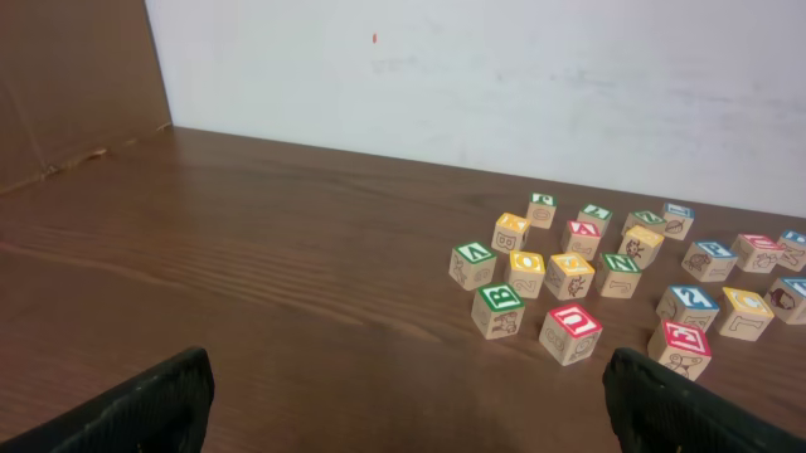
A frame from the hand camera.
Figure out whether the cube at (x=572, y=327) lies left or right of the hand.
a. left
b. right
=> b.
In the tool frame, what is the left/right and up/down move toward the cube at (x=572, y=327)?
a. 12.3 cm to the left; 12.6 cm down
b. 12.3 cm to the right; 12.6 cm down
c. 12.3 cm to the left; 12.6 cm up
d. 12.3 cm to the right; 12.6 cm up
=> b.
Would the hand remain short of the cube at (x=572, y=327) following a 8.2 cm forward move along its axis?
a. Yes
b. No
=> a.
